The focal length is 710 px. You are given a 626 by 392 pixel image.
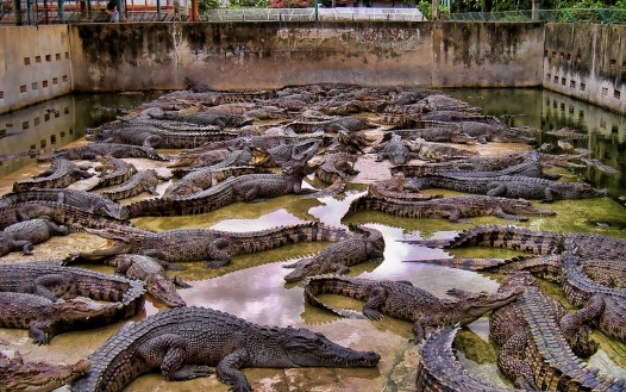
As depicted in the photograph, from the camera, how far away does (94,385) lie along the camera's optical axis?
4025 mm

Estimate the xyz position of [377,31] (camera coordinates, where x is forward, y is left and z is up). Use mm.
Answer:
(21850, -1993, 5045)

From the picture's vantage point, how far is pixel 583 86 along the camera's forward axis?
18.3 meters

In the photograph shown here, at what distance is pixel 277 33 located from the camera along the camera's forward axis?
2181cm

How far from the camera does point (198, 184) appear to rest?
935cm

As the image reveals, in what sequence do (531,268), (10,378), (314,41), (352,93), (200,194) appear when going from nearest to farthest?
(10,378) → (531,268) → (200,194) → (352,93) → (314,41)

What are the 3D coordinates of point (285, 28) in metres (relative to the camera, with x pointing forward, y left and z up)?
(21.82, 0.85, 5.13)

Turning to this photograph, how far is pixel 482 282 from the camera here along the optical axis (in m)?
6.08

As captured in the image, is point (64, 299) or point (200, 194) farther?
point (200, 194)

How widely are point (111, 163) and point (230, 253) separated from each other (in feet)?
13.8

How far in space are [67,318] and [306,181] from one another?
17.5 feet

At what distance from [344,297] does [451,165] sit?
16.1ft

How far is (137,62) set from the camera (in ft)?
70.6

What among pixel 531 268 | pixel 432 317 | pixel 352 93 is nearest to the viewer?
pixel 432 317

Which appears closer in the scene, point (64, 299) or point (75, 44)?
point (64, 299)

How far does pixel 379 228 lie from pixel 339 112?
876 cm

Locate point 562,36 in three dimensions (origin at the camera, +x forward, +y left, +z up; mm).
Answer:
(19963, -7036, 4500)

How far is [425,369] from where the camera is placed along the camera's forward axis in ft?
13.6

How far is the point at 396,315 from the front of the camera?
17.9 feet

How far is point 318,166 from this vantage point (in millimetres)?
10490

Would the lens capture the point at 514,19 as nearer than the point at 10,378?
No

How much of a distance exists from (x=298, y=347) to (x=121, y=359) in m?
1.10

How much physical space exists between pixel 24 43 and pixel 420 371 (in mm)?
15982
